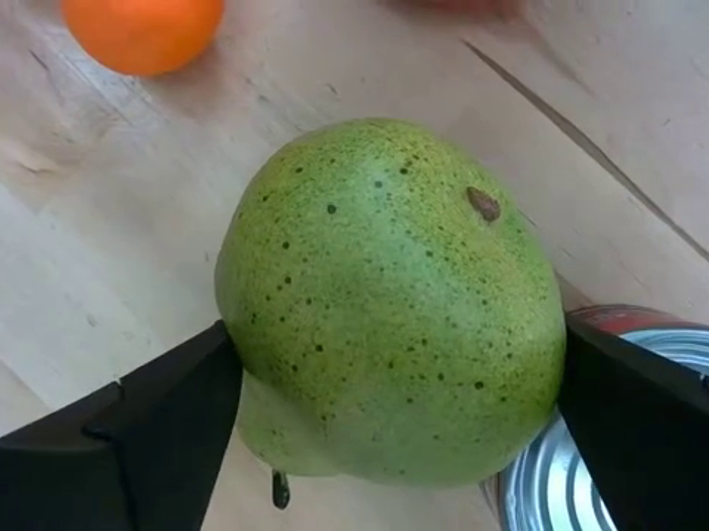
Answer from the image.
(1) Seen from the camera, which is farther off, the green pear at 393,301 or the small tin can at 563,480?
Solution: the small tin can
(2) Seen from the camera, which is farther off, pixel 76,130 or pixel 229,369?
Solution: pixel 76,130
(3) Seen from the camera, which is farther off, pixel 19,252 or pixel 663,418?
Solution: pixel 19,252
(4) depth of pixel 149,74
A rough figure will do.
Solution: Somewhere near 13cm.
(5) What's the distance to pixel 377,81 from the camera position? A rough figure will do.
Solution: About 15cm from the camera.
